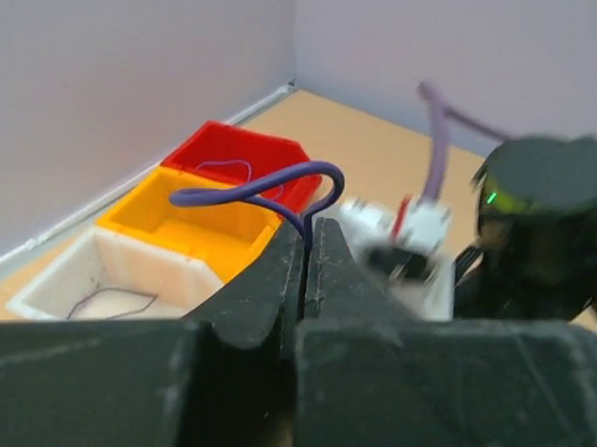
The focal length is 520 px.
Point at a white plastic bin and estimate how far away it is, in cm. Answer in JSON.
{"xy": [111, 276], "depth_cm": 58.5}
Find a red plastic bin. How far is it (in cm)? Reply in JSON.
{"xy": [225, 154], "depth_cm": 74.6}
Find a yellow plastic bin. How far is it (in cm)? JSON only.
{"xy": [228, 234], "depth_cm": 66.5}
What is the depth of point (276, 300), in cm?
8.5
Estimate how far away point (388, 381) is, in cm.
3.1
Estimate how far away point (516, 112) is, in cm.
80.8
